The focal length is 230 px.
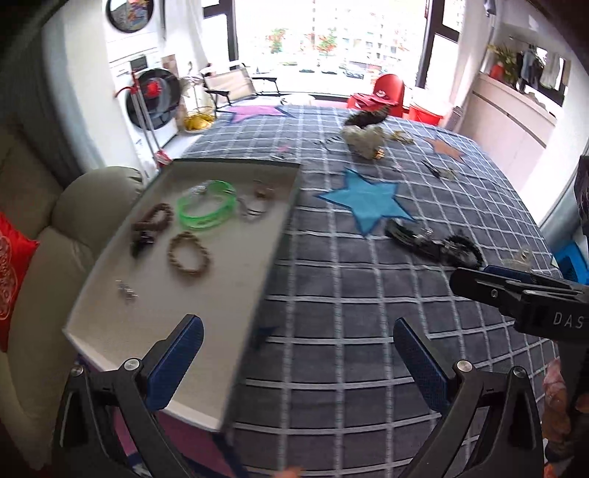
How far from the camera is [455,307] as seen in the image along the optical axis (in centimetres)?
19.6

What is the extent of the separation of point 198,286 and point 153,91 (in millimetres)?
1728

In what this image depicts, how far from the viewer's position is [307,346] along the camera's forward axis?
0.180m

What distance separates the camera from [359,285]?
214 millimetres

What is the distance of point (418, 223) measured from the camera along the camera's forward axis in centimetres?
26.6

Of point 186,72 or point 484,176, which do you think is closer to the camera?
point 484,176

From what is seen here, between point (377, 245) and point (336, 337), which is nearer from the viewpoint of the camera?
point (336, 337)

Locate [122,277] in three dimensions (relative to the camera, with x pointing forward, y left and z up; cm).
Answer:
(20.9, 20.5, -3.0)

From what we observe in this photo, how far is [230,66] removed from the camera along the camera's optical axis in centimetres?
129.2

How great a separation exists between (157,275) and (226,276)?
0.082 metres

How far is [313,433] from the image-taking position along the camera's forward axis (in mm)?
134

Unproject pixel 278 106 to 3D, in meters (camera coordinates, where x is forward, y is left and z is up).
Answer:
(0.527, 0.049, 0.398)

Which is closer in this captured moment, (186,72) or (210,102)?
(186,72)

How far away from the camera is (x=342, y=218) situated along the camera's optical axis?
10.50 inches

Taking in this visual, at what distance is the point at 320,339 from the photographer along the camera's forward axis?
18.3cm

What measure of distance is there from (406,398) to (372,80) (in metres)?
2.346

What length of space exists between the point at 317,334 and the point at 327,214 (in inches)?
5.70
